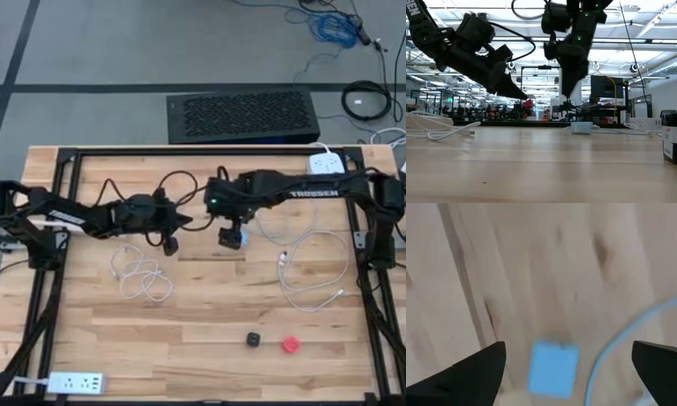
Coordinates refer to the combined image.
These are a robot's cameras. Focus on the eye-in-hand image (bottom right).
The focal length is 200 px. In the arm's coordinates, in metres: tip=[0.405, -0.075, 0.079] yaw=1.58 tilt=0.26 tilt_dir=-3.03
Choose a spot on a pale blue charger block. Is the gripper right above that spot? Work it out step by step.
Pale blue charger block: pixel (553, 368)
Going straight down, the gripper lands at: (563, 325)
Error right in the image ≈ -0.009 m
Error up in the image ≈ -0.029 m
Image right, in the arm's axes = (cos(yaw), sin(yaw)) = (cos(1.58), sin(1.58)) = (-0.009, 1.000)
Image up, in the arm's axes = (-sin(yaw), cos(yaw)) = (-1.000, -0.009)
Move = error right · image right + error up · image up = -0.009 · (-0.009, 1.000) + (-0.029) · (-1.000, -0.009) = (0.029, -0.009) m
New position = tip + move = (0.405, -0.075) + (0.029, -0.009) = (0.434, -0.084) m
Distance to move = √(0.029² + (-0.009)²) = 0.030 m
Lined up (within 0.02 m)? 0.030 ≥ 0.02, so no
